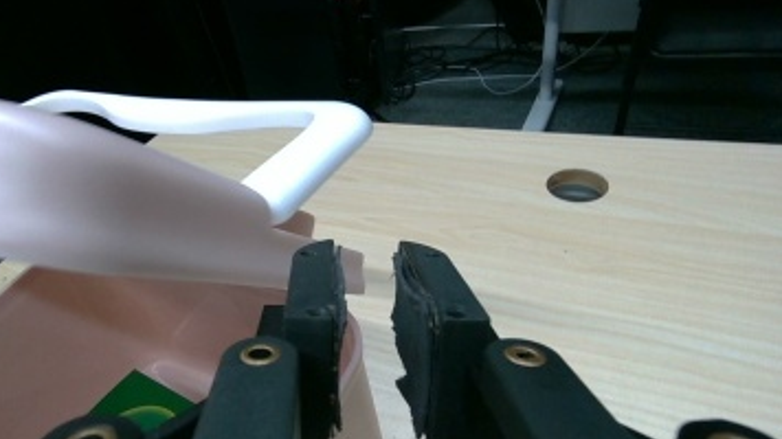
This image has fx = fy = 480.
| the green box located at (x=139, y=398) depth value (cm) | 25.5 |
